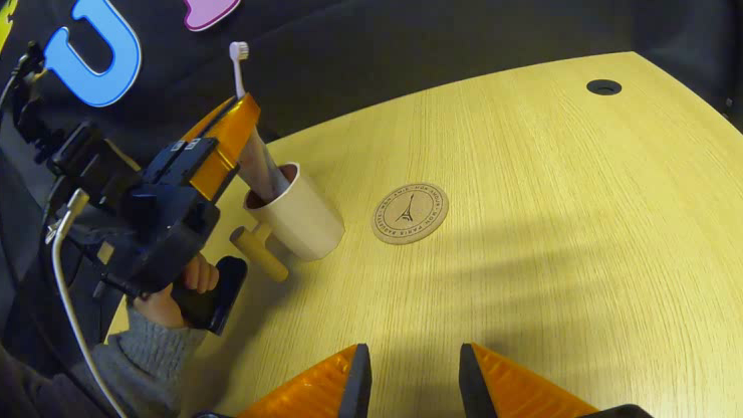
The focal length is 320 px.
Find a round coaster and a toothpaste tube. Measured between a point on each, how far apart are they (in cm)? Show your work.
Round coaster: at (411, 213), depth ≈ 36.3 cm
Toothpaste tube: at (262, 166), depth ≈ 31.3 cm
Gap across the image ≈ 16.7 cm
Depth gap = 36.3 − 31.3 = 5.0 cm
Total distance = √(gap across the image² + depth gap²) = √(16.7² + 5.0²) = 17.4 cm
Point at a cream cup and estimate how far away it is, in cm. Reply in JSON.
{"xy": [305, 219], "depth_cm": 34.7}
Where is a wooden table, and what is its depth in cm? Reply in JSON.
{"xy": [617, 261], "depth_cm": 22.6}
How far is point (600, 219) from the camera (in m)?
0.260
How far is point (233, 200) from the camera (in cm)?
57.6
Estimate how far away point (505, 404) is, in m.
0.093
